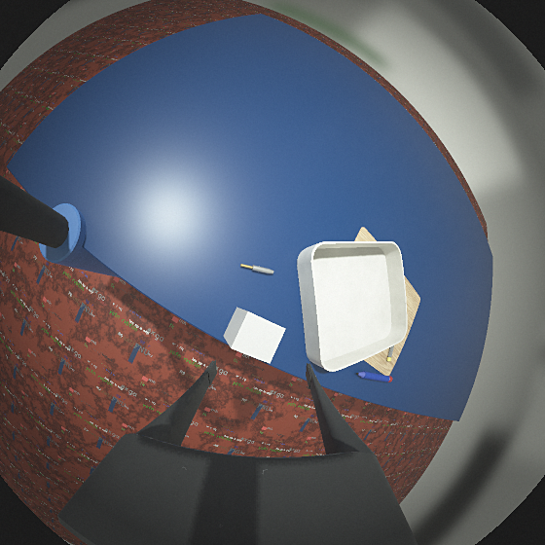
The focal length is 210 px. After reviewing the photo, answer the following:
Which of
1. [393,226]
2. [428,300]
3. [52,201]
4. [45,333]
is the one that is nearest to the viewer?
[52,201]

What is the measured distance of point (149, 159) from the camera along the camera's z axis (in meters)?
0.262

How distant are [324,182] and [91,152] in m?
0.433

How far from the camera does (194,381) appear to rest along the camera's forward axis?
100.0 cm

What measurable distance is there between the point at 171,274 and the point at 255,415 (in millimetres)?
1202

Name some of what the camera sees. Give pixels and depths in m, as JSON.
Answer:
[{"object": "tray", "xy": [351, 301], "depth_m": 0.359}, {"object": "marker", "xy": [375, 377], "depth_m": 0.355}, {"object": "block", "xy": [253, 335], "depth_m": 0.228}, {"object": "plug", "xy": [258, 269], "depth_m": 0.301}]

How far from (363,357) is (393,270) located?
19.1cm

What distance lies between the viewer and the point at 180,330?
3.311 feet

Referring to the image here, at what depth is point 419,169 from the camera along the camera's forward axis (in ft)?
1.744

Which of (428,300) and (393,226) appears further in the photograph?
(428,300)

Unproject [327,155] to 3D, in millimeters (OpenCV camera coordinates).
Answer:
(114, -243, 381)

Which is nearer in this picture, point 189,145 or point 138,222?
point 138,222

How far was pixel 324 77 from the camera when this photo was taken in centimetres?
43.1

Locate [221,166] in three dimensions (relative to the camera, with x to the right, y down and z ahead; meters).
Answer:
(-0.082, -0.169, 0.303)

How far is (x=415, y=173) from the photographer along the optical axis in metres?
0.512

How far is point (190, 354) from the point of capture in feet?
3.320

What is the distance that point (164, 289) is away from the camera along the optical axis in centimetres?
26.1

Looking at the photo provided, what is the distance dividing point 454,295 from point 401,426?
205.8cm
